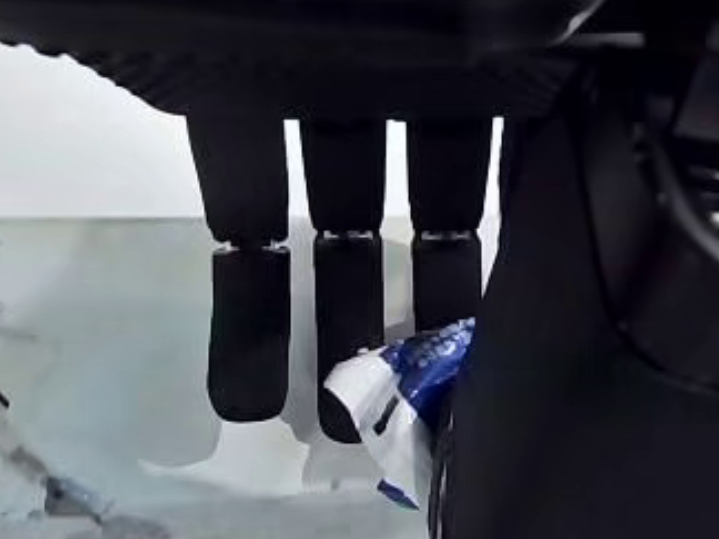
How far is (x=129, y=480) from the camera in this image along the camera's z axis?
0.17 m

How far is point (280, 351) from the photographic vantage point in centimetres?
14.3

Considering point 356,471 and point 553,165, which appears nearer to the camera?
point 553,165

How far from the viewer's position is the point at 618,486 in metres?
0.06

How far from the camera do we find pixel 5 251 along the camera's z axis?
21.3 centimetres

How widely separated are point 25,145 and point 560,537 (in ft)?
0.74

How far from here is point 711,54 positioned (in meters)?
0.05

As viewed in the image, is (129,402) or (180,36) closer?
(180,36)

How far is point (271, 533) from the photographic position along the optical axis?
17.5cm

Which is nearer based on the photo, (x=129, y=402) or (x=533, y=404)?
(x=533, y=404)

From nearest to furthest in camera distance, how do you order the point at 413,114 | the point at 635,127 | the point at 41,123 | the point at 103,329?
the point at 635,127
the point at 413,114
the point at 103,329
the point at 41,123

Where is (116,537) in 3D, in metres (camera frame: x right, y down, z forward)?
(-0.060, 0.068, 0.173)

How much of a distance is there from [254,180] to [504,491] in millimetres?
80

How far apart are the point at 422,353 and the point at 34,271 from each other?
0.453 ft

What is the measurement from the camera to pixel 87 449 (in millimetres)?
179

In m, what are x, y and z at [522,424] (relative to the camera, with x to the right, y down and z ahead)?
(0.016, 0.015, 0.064)

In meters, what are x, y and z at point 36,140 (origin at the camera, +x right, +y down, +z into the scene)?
(-0.104, -0.041, 0.241)

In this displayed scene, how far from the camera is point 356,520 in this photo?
173 millimetres

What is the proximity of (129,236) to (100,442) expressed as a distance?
6.7 cm

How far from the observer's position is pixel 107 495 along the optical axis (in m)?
0.17

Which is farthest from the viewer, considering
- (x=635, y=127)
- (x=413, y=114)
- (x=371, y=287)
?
(x=371, y=287)

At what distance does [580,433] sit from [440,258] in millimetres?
80

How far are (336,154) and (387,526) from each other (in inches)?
4.06
